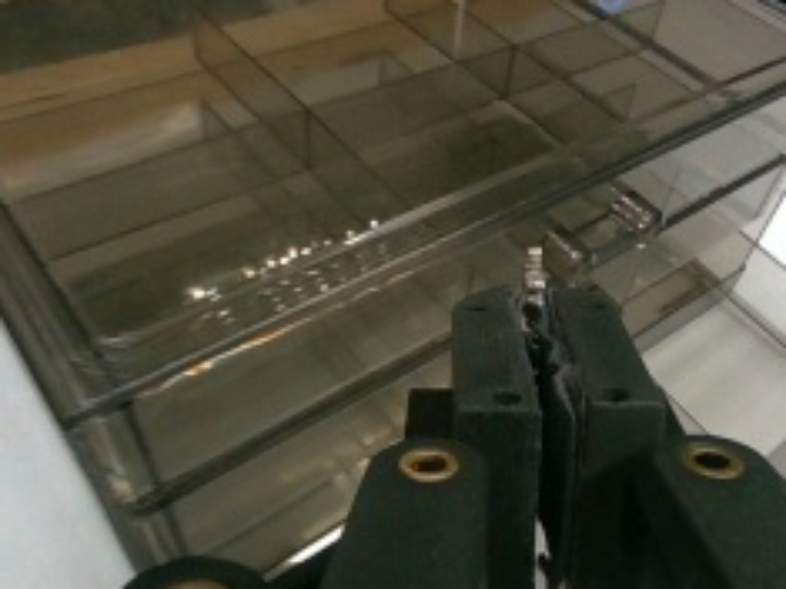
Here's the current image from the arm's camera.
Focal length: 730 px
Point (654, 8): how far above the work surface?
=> approximately 9.1 centimetres
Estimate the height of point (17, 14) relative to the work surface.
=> approximately 9.9 centimetres
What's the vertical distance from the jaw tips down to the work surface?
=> approximately 10.8 centimetres
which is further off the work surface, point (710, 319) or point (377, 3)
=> point (377, 3)
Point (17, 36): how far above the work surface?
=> approximately 9.5 centimetres
